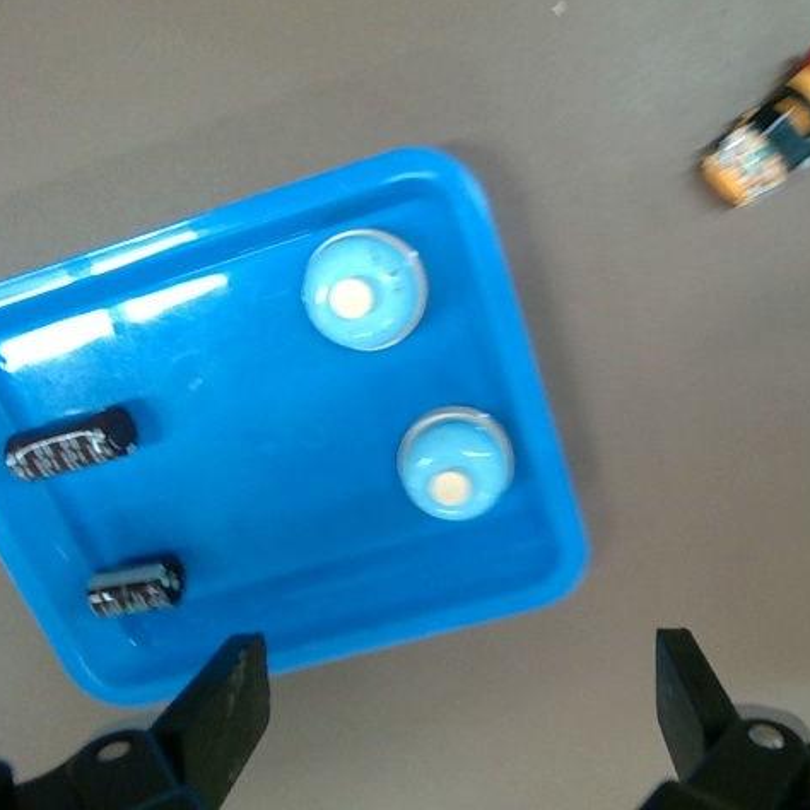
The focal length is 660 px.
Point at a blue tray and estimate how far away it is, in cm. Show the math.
Location: (258, 477)
Edge pixels: (185, 220), (316, 663)
Apparent size = √((316 - 185)² + (663 - 220)²) = 462 px
Actual size ≈ 26.3 cm
Distance from the camera = focal length · actual size / apparent size = 660 · 26.3 / 462 = 37.6 cm
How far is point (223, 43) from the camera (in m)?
0.33
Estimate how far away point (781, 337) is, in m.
0.37
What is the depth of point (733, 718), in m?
0.12
